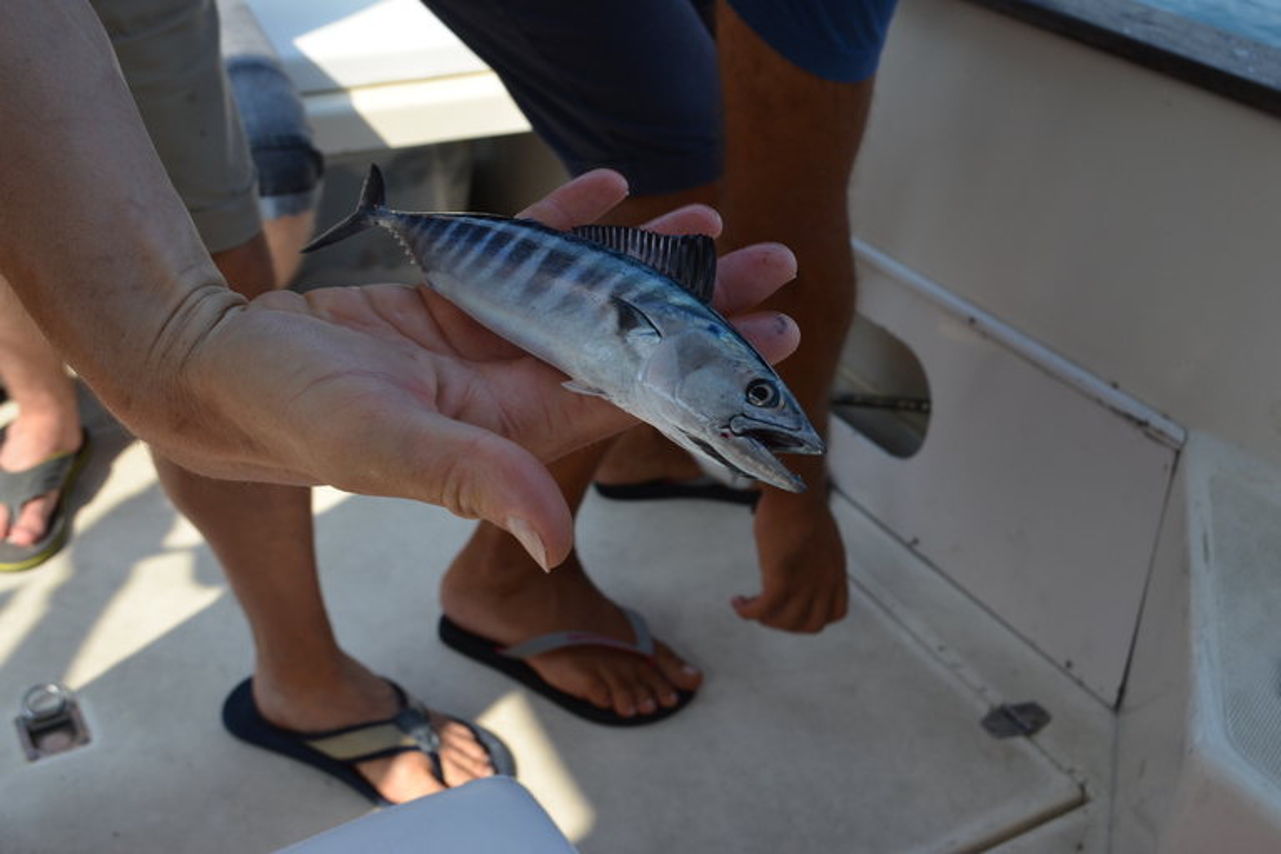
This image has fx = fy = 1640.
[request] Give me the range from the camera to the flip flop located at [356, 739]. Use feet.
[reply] 4.6 feet
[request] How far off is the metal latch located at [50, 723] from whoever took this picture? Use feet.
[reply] 4.8 feet
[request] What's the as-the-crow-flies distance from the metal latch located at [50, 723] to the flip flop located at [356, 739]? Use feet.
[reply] 0.9 feet
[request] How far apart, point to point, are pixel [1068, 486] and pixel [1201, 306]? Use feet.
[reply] 0.7 feet
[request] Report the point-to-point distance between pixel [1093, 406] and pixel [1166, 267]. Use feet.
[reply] 0.5 feet
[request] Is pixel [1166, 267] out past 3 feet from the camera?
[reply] Yes
